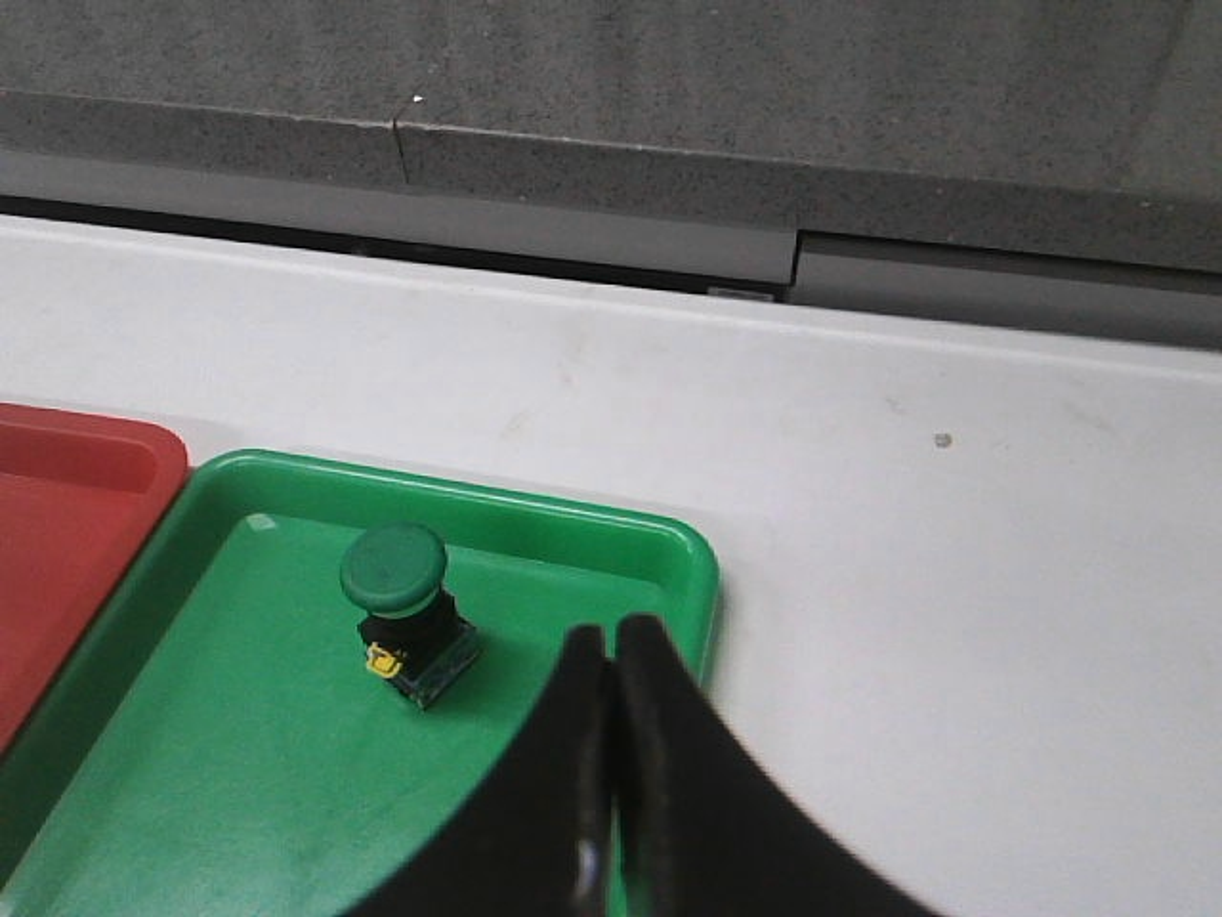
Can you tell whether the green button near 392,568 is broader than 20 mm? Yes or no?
Yes
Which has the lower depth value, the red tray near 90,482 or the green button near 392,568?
The green button
